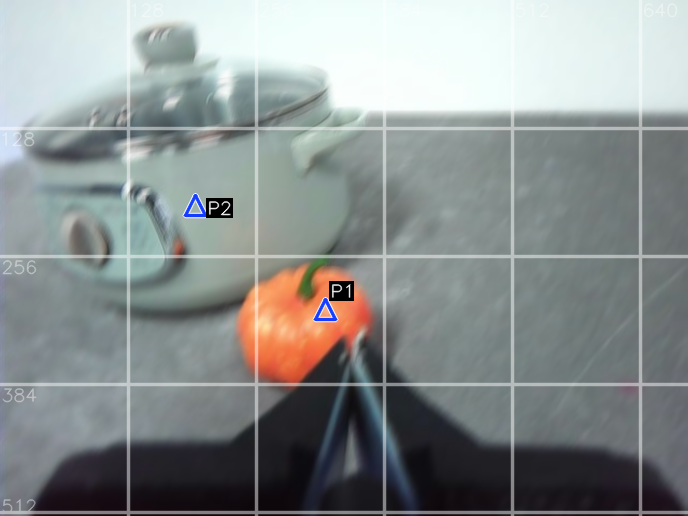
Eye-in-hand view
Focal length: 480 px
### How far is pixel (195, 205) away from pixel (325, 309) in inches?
About 4.4 inches.

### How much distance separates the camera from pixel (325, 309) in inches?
About 11.2 inches from the camera.

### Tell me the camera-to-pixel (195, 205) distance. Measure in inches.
About 12.5 inches.

